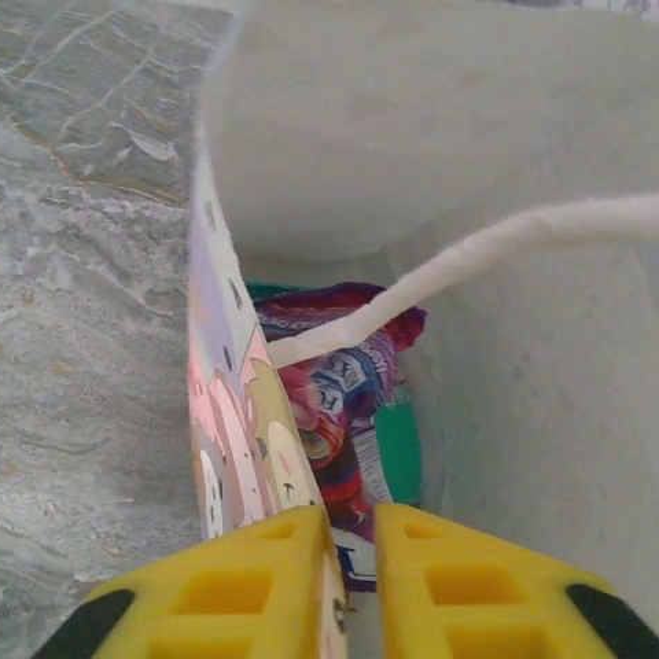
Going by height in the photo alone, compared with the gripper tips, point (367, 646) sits lower.
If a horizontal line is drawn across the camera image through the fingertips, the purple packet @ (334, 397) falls above it.
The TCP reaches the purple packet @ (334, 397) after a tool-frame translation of 0.5 cm to the left, 5.1 cm down and 12.3 cm forward.
